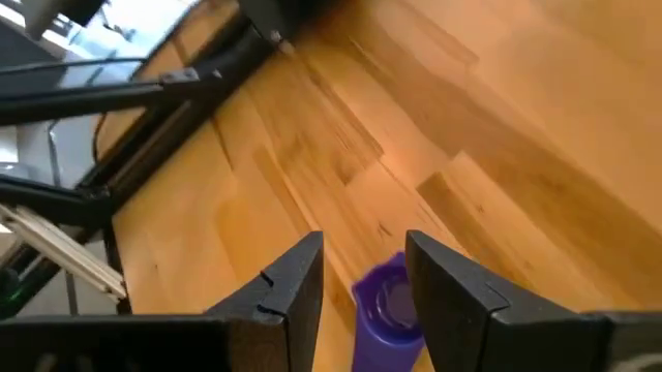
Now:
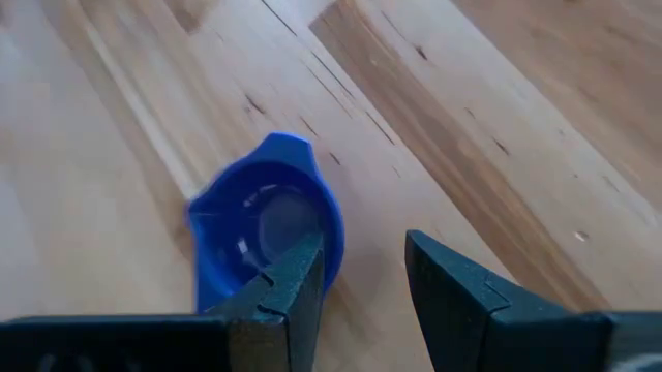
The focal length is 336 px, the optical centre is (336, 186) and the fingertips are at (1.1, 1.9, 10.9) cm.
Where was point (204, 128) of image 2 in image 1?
[355, 243]
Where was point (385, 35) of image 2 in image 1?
[461, 200]
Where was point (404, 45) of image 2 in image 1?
[472, 207]
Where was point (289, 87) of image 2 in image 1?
[405, 222]
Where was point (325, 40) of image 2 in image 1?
[426, 198]
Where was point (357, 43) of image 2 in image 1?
[445, 202]
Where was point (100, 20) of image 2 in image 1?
[291, 171]
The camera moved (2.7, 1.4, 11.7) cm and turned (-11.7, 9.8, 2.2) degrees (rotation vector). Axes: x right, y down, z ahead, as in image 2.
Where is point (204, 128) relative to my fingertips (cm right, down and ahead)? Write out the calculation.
In image 1: (355, 243)
Lens distortion: small
Corrected for the turn = (355, 243) rotated by (11.7, -9.8, -2.2) degrees = (298, 174)
Parallax in x = 298 - 204 = 94 px
Pixels from centre = 298 - 336 = -38 px
Depth = (focal length · move right - pixels from centre · move ahead) / parallax = (336 · 2.7 - (-38) · 11.7) / 94 = (907.2 - (-444.6)) / 94 = 1351.8 / 94 = 14.4 cm
Right of the camera = (x - centre x) · depth / focal length = (204 - 336) · 14.4 / 336 = -5.7 cm
Down from the camera = (y - centre y) · depth / focal length = (128 - 186) · 14.4 / 336 = -2.5 cm
Offset = (right, down, depth) - fingertips = (-5.7, -2.5, 14.4) - (1.1, 1.9, 10.9) = (-6.8, -4.4, 3.5) cm
Between the fingers? no
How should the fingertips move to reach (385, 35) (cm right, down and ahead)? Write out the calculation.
In image 1: (461, 200)
Lens distortion: small
Corrected for the turn = (461, 200) rotated by (11.7, -9.8, -2.2) degrees = (399, 128)
Parallax in y = 128 - 35 = 93 px
Pixels from centre = 128 - 186 = -58 px
Depth = (focal length · move down - pixels from centre · move ahead) / parallax = (336 · 1.4 - (-58) · 11.7) / 93 = (470.4 - (-678.6)) / 93 = 1149 / 93 = 12.4 cm
Right of the camera = (x - centre x) · depth / focal length = (385 - 336) · 12.4 / 336 = 1.8 cm
Down from the camera = (y - centre y) · depth / focal length = (35 - 186) · 12.4 / 336 = -5.6 cm
Offset = (right, down, depth) - fingertips = (1.8, -5.6, 12.4) - (1.1, 1.9, 10.9) = (0.7, -7.5, 1.5) cm
Between the fingers? no
